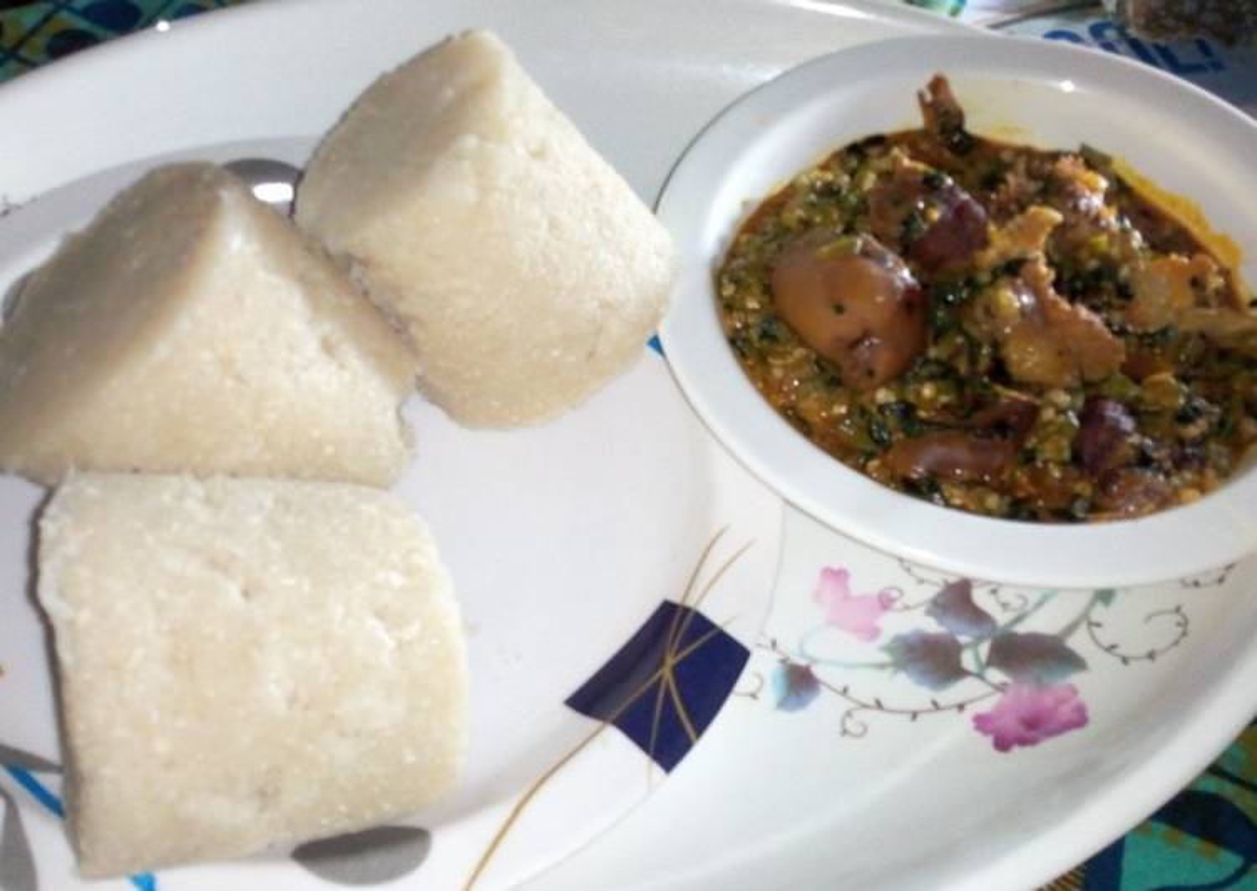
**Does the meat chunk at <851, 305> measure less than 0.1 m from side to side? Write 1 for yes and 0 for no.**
1

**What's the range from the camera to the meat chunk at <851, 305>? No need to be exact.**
About 0.48 m

